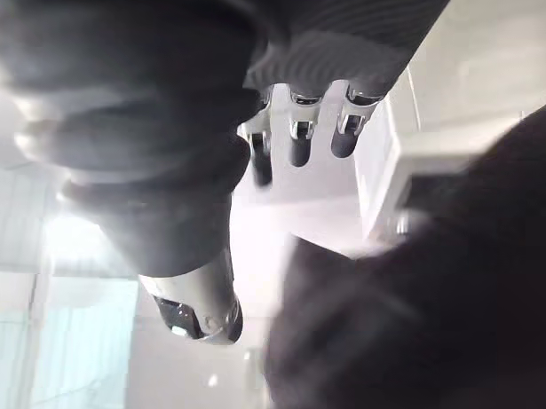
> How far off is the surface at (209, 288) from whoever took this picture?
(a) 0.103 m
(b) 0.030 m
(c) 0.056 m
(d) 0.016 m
a
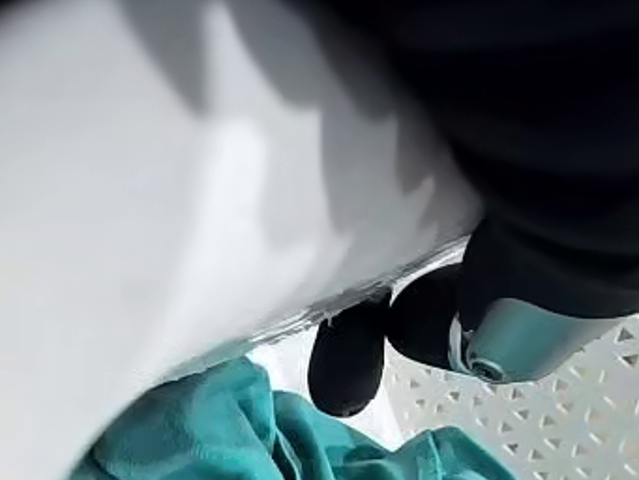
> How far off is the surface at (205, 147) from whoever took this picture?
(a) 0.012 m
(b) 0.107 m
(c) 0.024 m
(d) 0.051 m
d
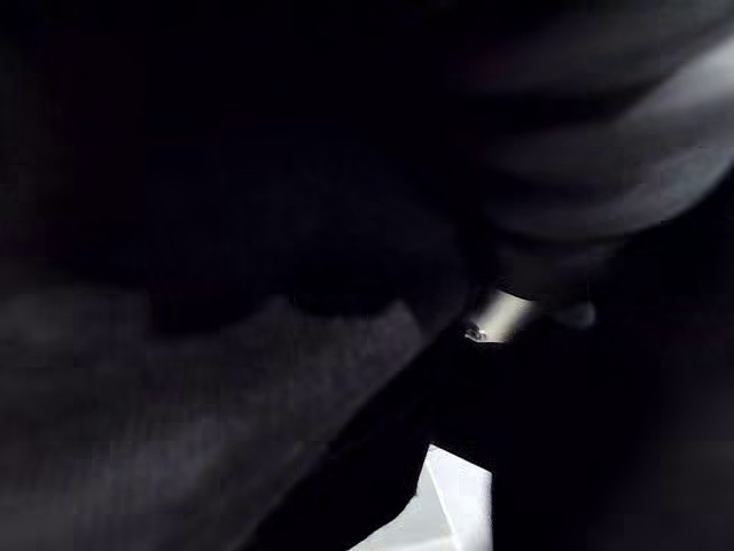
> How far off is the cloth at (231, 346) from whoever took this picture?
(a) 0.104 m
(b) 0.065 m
b
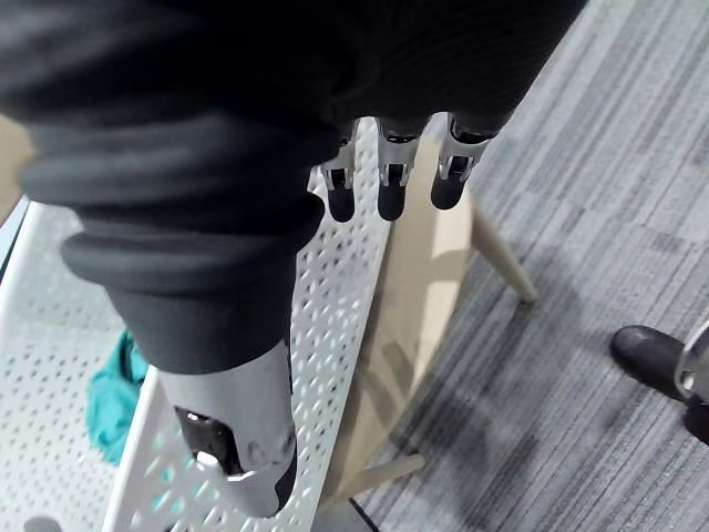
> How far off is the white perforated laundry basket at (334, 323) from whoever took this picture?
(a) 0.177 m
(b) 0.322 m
a
